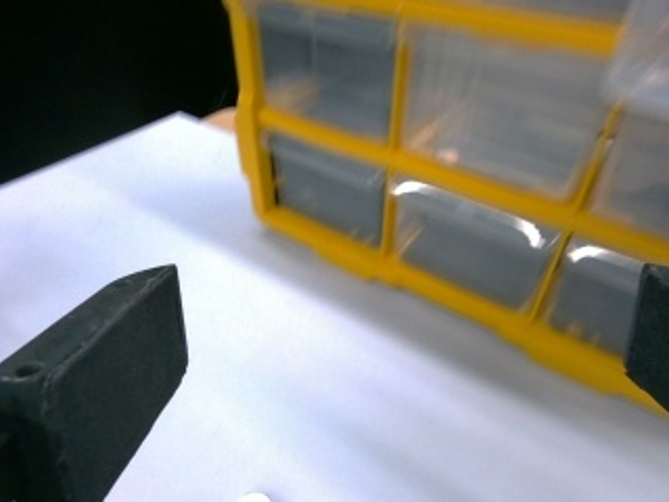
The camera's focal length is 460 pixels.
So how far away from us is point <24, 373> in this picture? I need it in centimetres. 6.1
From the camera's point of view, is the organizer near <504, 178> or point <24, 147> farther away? point <24, 147>
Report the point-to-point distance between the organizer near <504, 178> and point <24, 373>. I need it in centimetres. 25.7
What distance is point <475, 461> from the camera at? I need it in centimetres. 25.9
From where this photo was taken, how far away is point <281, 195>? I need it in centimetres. 40.6
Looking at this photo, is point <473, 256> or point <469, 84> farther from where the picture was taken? point <473, 256>
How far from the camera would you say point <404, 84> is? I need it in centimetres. 27.2
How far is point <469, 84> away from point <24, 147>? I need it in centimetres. 145.4
